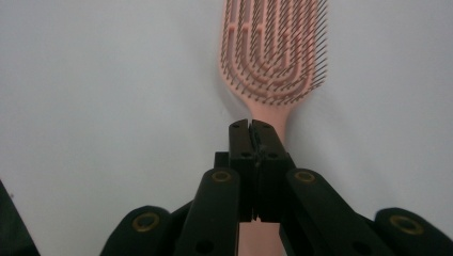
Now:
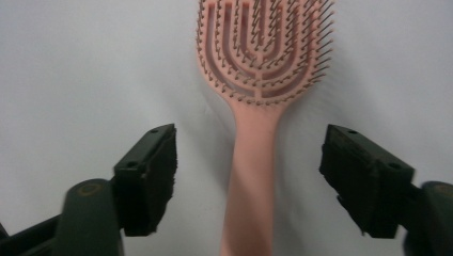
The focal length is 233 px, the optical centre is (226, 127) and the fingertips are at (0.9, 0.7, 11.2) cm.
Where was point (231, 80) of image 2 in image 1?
[249, 85]
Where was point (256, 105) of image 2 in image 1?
[270, 104]
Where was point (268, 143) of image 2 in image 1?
[281, 135]
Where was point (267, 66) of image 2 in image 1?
[277, 76]
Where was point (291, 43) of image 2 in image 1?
[294, 60]
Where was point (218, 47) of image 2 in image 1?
[238, 60]
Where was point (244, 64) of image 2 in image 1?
[258, 73]
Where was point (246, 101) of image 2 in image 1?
[261, 101]
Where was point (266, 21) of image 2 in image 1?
[275, 43]
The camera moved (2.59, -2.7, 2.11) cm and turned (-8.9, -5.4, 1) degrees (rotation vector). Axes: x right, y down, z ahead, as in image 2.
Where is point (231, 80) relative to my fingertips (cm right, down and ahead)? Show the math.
In image 1: (249, 85)
Lens distortion: small
Corrected for the turn = (249, 85) rotated by (8.9, 5.4, -1) degrees = (272, 45)
Disparity in x = 272 - 231 = 41 px
Pixels from centre = 272 - 226 = 46 px
Depth = (focal length × move right - pixels from centre × move ahead) / disparity = (233 × 2.59 - 46 × 2.11) / 41 = (603.47 - 97.06) / 41 = 506.41 / 41 = 12.4 cm
Right of the camera = (x - centre x) × depth / focal length = (231 - 226) × 12.4 / 233 = 0.3 cm
Down from the camera = (y - centre y) × depth / focal length = (80 - 127) × 12.4 / 233 = -2.5 cm
From the fingertips = (right, down, depth) - fingertips = (0.3, -2.5, 12.4) - (0.9, 0.7, 11.2) = (-0.6, -3.2, 1.2) cm
Between the fingers? no
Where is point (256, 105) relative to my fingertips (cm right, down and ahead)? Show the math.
In image 1: (270, 104)
Lens distortion: small
Corrected for the turn = (270, 104) rotated by (8.9, 5.4, -1) degrees = (294, 65)
Disparity in y = 65 - 105 = -40 px
Pixels from centre = 65 - 127 = -62 px
Depth = (focal length × move down - pixels from centre × move ahead) / disparity = (233 × (-2.7) - (-62) × 2.11) / (-40) = (-629.1 - (-130.82)) / (-40) = -498.28 / (-40) = 12.5 cm
Right of the camera = (x - centre x) × depth / focal length = (256 - 226) × 12.5 / 233 = 1.6 cm
Down from the camera = (y - centre y) × depth / focal length = (105 - 127) × 12.5 / 233 = -1.2 cm
From the fingertips = (right, down, depth) - fingertips = (1.6, -1.2, 12.5) - (0.9, 0.7, 11.2) = (0.7, -1.9, 1.3) cm
Between the fingers? no
